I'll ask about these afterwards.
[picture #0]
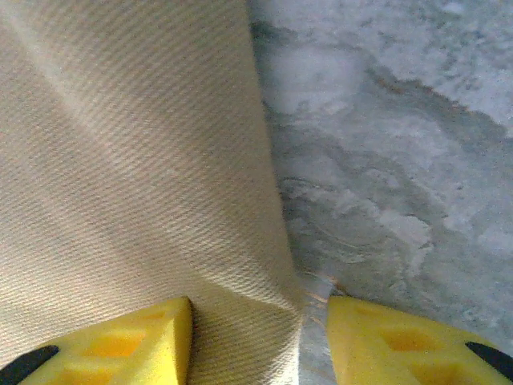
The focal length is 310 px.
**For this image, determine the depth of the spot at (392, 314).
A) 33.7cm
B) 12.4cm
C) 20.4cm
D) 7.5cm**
D) 7.5cm

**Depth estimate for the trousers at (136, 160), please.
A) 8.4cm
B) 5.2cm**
A) 8.4cm

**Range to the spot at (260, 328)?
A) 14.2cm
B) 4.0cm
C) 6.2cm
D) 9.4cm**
D) 9.4cm

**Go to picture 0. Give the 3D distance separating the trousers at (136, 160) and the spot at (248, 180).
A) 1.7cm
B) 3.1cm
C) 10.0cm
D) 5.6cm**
B) 3.1cm

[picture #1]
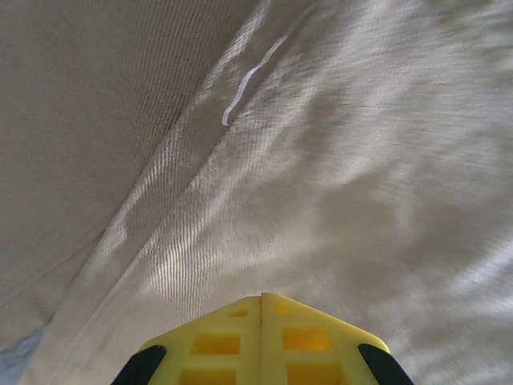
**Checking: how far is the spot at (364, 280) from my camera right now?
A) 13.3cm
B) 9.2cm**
A) 13.3cm

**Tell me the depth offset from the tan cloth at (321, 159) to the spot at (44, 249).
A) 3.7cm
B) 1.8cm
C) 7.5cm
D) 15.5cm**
A) 3.7cm

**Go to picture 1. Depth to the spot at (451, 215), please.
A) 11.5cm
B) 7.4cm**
A) 11.5cm

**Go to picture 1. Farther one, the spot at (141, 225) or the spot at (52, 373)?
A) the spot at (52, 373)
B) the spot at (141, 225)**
A) the spot at (52, 373)

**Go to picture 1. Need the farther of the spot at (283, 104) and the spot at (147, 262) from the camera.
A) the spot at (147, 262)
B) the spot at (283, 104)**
A) the spot at (147, 262)

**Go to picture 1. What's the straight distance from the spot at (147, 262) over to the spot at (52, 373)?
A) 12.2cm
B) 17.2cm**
A) 12.2cm

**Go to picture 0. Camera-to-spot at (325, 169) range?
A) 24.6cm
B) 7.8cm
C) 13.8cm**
B) 7.8cm

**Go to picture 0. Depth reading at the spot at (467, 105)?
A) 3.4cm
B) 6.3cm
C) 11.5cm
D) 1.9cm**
B) 6.3cm

